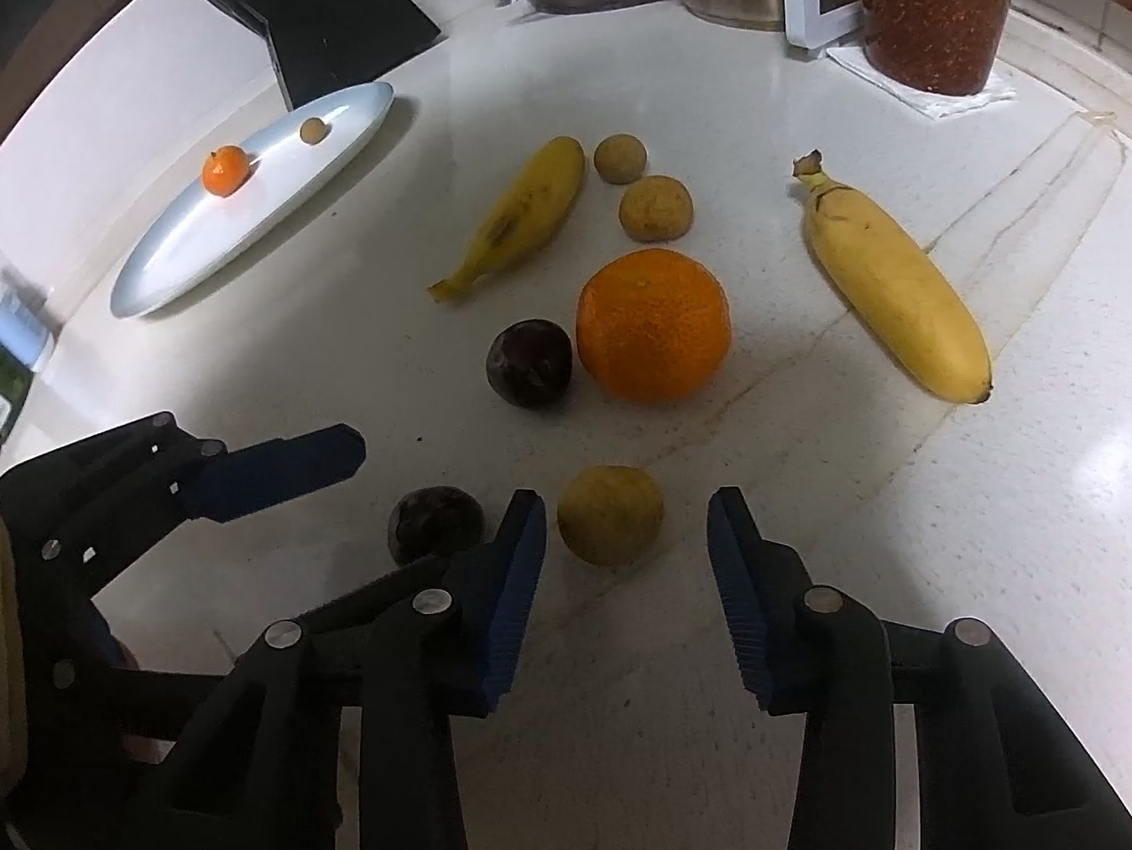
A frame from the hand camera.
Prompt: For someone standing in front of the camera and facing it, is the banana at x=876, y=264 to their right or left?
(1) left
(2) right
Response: 1

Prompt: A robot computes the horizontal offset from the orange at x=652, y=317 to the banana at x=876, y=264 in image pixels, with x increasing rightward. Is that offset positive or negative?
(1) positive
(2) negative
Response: 1

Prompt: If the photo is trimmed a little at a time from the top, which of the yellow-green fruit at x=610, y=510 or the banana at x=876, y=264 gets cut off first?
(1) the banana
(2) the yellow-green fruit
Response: 1

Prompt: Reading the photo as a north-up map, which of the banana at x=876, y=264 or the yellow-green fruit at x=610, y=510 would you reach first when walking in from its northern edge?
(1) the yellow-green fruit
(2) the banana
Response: 2

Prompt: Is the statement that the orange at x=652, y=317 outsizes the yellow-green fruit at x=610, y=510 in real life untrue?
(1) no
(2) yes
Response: 1

